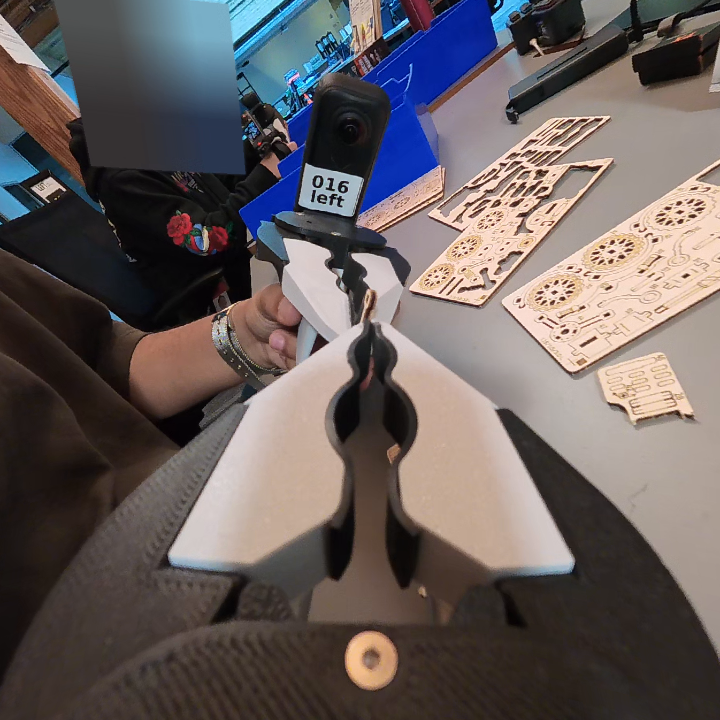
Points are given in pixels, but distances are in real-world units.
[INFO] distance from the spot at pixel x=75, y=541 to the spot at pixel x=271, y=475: 23.4 centimeters
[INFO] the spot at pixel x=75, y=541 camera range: 24.6 centimeters
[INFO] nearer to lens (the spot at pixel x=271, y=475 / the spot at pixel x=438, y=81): The spot at pixel x=271, y=475
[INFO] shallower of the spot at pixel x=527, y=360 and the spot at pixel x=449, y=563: The spot at pixel x=449, y=563
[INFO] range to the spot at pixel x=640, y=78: 38.7 centimeters
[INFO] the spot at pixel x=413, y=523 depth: 7.0 centimeters
